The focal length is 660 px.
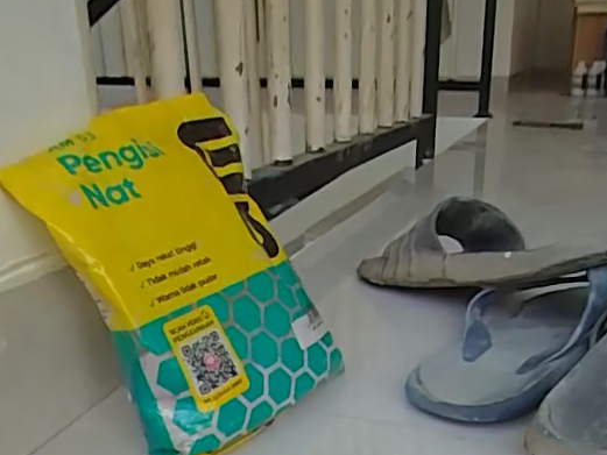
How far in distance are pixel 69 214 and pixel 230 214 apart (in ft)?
0.335

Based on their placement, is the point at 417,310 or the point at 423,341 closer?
the point at 423,341

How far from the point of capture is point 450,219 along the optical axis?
0.604 metres

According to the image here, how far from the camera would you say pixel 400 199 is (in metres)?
1.332

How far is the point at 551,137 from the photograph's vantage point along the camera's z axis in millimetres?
2087

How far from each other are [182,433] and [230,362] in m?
0.045

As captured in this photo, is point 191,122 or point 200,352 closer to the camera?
point 200,352

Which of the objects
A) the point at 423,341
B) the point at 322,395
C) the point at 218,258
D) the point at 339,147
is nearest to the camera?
the point at 218,258

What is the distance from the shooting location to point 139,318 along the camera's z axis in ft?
1.076

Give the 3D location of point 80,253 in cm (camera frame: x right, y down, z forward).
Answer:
(-10.6, 1.4, 32.3)

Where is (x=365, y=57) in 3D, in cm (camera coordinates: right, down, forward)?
(9.4, -24.9, 102.0)

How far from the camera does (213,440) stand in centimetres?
33.7

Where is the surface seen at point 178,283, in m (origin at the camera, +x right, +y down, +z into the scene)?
(-0.066, 0.031, 0.354)

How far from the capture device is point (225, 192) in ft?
1.356

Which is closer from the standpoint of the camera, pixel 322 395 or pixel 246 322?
pixel 246 322

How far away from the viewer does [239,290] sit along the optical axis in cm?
37.9

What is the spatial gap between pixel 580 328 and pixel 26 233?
1.123 ft

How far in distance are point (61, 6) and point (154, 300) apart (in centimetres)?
17.4

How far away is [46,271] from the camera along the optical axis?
1.248ft

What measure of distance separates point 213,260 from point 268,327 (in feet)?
0.168

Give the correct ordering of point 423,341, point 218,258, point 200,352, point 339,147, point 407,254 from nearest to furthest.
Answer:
point 200,352 → point 218,258 → point 423,341 → point 407,254 → point 339,147

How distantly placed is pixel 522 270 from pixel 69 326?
0.310 m

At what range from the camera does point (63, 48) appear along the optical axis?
1.272 feet
